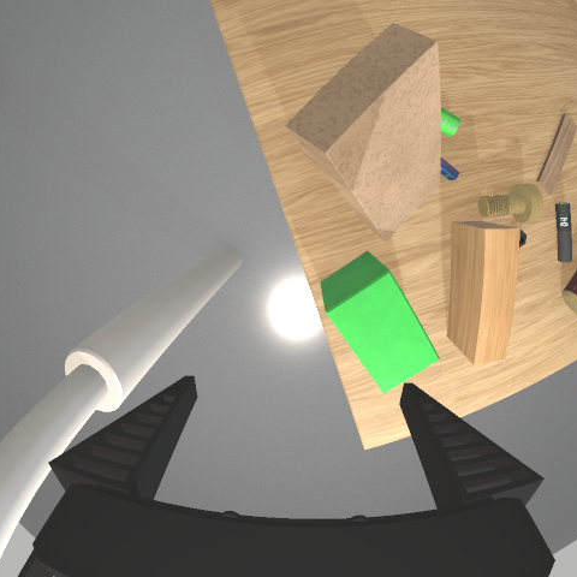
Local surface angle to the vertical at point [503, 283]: 90°
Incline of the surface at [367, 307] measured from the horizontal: 0°
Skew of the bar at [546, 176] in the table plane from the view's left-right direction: 62°
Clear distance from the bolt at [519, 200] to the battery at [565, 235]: 5 cm
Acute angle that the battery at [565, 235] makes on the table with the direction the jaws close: 75°
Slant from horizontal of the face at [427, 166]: 60°
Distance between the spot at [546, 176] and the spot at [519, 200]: 7 cm
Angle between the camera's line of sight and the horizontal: 73°
